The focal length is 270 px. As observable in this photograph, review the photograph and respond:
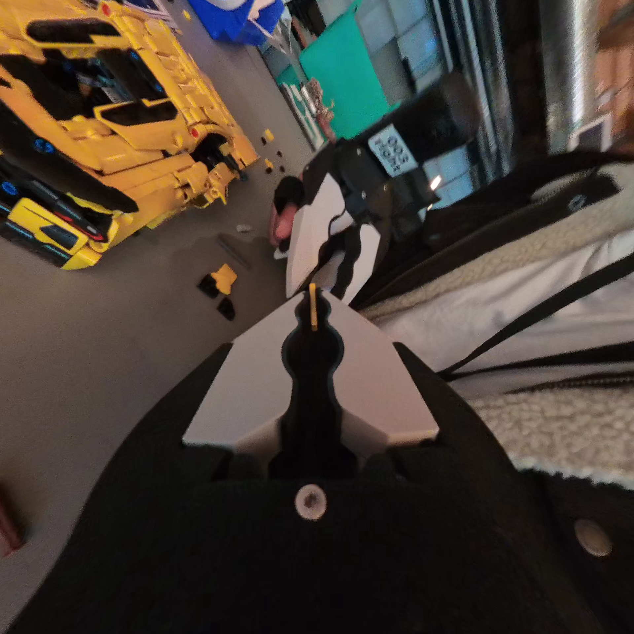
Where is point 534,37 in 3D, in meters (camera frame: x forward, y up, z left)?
(3.484, 3.665, -2.852)

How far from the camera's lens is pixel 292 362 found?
253 millimetres

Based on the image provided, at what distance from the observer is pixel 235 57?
1.584 ft

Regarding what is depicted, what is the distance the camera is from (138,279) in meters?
0.171

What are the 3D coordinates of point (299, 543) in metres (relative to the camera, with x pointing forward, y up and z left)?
(0.045, -0.038, 0.003)

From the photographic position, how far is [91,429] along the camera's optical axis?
0.124 m

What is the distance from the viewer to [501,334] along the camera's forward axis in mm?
249

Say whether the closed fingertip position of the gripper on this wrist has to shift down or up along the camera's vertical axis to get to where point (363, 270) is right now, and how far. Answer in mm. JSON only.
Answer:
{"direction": "up", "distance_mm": 22}

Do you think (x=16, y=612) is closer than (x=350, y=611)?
No

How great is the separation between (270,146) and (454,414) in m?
0.538

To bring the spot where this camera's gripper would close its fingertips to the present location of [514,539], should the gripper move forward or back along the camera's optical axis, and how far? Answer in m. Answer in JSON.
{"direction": "back", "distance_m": 0.104}

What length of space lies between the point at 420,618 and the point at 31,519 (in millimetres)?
141

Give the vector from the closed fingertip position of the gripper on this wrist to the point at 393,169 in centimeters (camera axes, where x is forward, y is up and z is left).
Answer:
(8.3, 11.6, -6.8)

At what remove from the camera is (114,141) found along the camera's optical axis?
13.1 centimetres

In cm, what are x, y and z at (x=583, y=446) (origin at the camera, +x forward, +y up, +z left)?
(16.1, -7.8, -16.1)

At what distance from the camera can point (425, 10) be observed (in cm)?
469.3

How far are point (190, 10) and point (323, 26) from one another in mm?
4687

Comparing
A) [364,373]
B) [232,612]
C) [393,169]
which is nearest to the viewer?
[232,612]

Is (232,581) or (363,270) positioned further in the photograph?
(363,270)

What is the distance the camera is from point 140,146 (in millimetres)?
142

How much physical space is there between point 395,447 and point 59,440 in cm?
14.0

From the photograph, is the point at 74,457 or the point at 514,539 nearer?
the point at 514,539

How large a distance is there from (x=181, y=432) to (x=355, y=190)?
8.28 inches

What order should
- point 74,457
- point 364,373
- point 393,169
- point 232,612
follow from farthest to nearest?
point 393,169, point 74,457, point 364,373, point 232,612

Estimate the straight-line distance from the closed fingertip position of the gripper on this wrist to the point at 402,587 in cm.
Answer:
12.6

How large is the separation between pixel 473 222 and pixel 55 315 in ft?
1.145

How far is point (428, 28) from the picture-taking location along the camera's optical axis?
4.811 m
